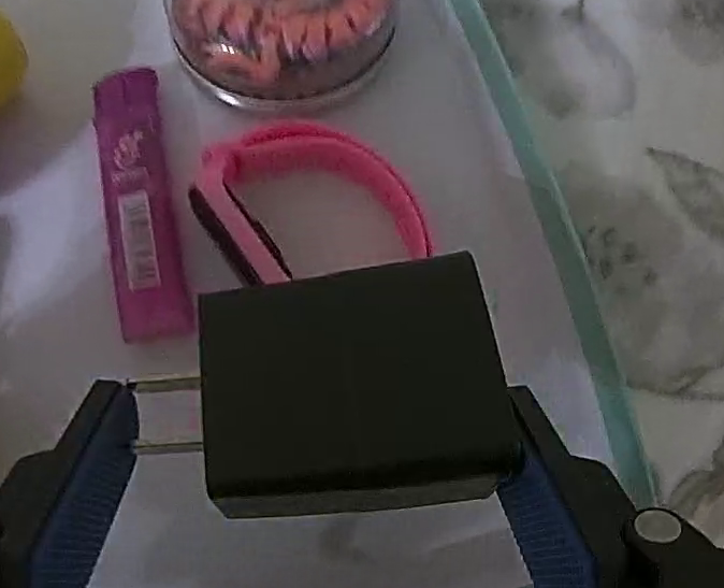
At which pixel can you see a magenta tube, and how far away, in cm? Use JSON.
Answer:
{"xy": [135, 216], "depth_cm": 16.7}

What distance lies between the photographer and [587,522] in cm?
8.2

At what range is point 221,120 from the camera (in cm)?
18.8

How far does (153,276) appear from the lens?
0.538 feet

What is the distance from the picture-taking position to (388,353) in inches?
4.27

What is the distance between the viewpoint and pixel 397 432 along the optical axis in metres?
0.102

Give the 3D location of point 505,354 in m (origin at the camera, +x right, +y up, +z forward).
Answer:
(0.039, -0.017, 0.178)

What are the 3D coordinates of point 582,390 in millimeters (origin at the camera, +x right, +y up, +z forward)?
(60, -27, 173)

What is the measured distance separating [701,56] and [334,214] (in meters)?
0.151

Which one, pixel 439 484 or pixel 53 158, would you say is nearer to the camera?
pixel 439 484

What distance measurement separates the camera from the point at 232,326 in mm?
112

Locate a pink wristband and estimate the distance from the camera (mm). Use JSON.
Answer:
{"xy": [324, 192], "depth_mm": 184}

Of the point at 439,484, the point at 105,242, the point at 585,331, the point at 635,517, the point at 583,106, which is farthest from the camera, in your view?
the point at 583,106

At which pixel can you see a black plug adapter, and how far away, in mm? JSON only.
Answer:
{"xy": [353, 387], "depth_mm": 106}

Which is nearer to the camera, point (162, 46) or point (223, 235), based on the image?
point (223, 235)

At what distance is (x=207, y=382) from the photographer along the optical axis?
0.108 m

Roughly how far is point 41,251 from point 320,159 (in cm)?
8.5

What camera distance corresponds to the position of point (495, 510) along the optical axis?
0.543ft

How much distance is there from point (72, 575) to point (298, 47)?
0.141m

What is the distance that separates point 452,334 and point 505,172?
91 millimetres
